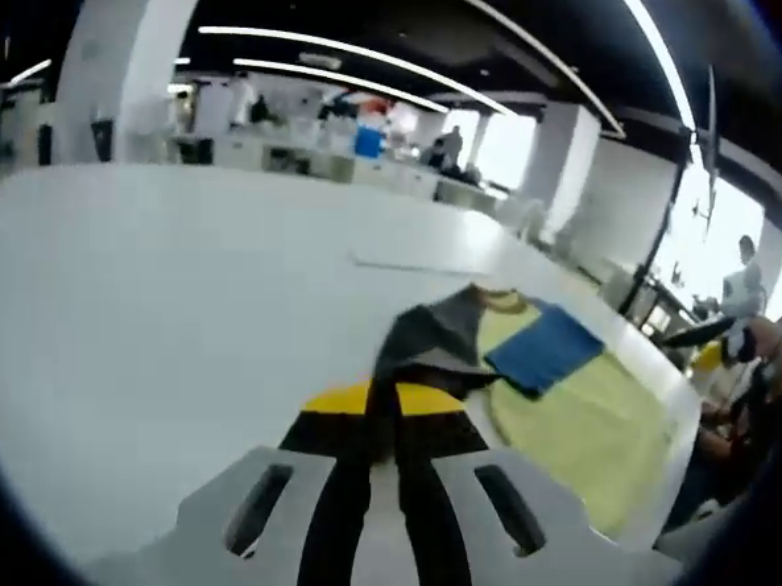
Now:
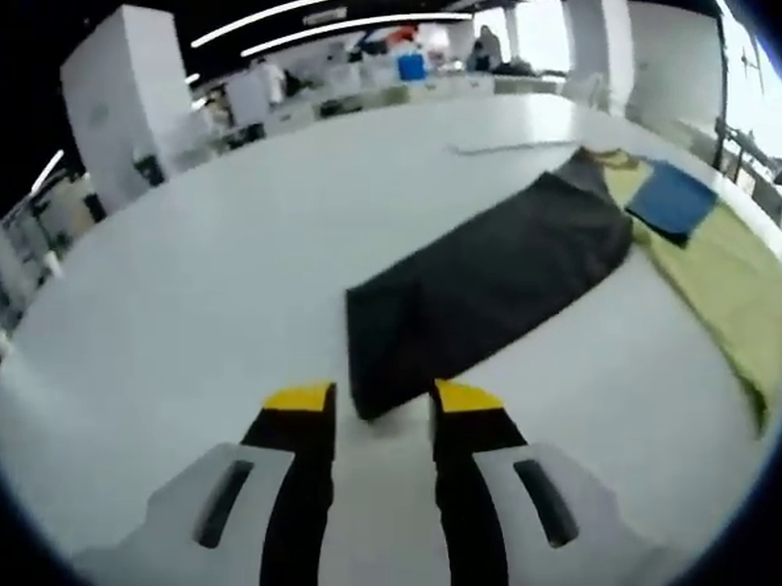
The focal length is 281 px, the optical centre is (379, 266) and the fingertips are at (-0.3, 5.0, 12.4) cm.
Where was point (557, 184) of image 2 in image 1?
[426, 319]
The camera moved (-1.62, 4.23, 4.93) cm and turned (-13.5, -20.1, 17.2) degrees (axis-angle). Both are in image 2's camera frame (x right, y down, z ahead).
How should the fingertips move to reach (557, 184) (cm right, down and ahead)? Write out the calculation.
Match in image 1: (426, 319)
Lens distortion: too large to triangulate
Depth by eye ≈ 24.9 cm
Right of the camera ≈ 19.1 cm
Down from the camera ≈ -8.8 cm
From the fingertips = (right, down, depth) - fingertips = (19.1, -8.8, 24.9) - (-0.3, 5.0, 12.4) = (19.4, -13.8, 12.5) cm
Would the fingertips close on that exact spot? no
